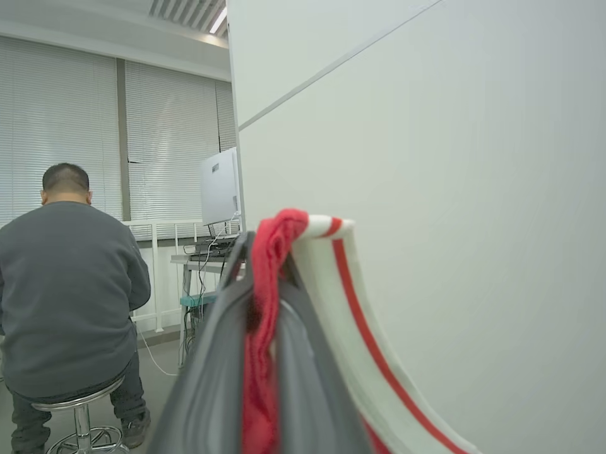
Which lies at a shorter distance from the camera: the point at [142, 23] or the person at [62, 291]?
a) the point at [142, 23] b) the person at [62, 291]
b)

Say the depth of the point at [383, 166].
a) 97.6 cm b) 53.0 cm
b)

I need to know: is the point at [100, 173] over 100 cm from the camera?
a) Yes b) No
a)

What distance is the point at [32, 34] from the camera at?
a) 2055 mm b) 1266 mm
a)

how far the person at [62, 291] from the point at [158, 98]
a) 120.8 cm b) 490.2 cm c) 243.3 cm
c)

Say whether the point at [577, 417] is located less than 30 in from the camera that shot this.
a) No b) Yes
b)

